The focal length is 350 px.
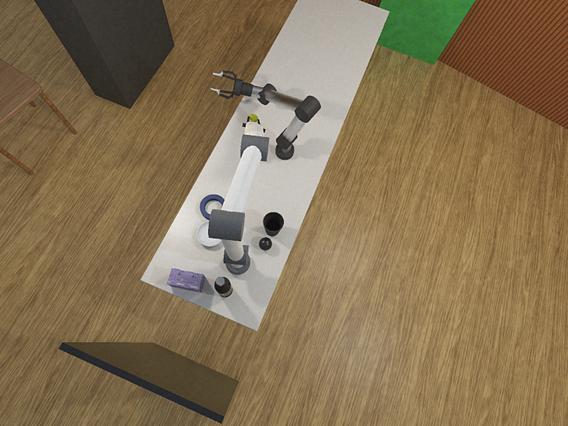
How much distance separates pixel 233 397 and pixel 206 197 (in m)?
1.158

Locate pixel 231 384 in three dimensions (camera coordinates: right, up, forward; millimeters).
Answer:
(-255, -839, 1720)

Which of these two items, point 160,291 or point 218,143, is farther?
point 160,291

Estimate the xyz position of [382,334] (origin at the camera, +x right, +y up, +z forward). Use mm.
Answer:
(591, -728, 2113)

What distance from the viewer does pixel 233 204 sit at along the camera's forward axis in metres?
0.946

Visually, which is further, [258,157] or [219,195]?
[219,195]

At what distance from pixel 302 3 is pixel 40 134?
75.67 inches

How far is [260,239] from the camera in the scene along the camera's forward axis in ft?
4.856

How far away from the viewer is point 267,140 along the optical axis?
1.109 meters

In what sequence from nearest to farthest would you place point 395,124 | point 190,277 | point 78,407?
point 190,277 < point 78,407 < point 395,124

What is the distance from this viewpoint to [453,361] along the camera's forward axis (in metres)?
2.089

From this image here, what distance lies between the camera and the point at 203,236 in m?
1.505

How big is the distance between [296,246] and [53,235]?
1506mm

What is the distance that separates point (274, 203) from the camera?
5.207ft

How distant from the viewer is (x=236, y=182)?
1.000m

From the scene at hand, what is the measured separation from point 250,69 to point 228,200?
2073mm

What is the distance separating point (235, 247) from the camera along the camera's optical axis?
1.084 m
